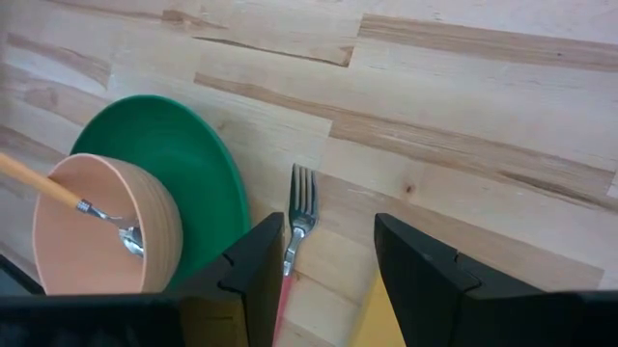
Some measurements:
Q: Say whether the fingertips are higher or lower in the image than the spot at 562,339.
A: higher
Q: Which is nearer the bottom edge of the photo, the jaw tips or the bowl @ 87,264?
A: the bowl @ 87,264
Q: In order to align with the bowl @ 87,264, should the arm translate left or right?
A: left
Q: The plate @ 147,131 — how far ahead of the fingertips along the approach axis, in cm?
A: 22.4 cm
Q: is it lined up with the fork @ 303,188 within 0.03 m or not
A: no
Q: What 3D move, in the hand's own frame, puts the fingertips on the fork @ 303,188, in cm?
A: 1.4 cm to the left / 5.1 cm down / 15.2 cm forward
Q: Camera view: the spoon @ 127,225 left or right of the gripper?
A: left
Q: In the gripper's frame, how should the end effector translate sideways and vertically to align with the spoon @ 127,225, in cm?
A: 19.0 cm to the left / 10.1 cm down
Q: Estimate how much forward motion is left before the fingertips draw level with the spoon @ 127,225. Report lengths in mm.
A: 177 mm
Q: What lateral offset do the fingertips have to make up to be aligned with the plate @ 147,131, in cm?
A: 17.8 cm to the left
